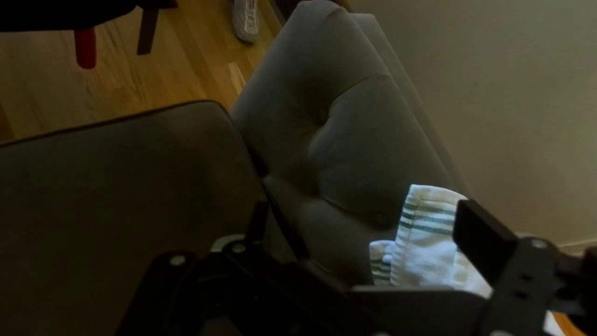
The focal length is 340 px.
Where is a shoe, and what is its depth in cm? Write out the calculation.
Position in the image: (245, 17)
Edge pixels: (232, 21), (259, 21)
Span in pixels = 259 − 232 = 27 px
Real span ≈ 10.5 cm
Depth = focal length × real span ÷ span in pixels = 340 × 10.5 ÷ 27 = 132.2 cm
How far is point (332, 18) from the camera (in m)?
0.445
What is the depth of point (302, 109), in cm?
49.6
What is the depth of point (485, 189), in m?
1.539
